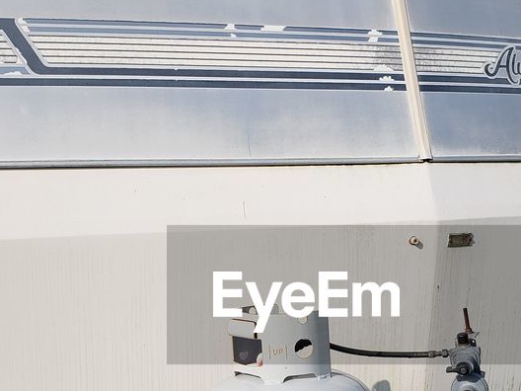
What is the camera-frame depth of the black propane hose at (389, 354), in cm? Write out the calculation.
Opposite edges: (329, 349), (448, 356)
Actual span parallel to the image plane ≈ 36.8 cm
Span in the image = √((448 - 329)² + (356 - 349)²) = 119 px
Focal length ≈ 1020 px
Depth = focal length · actual span / span in the image = 1020 · 36.8 / 119 = 315.4 cm
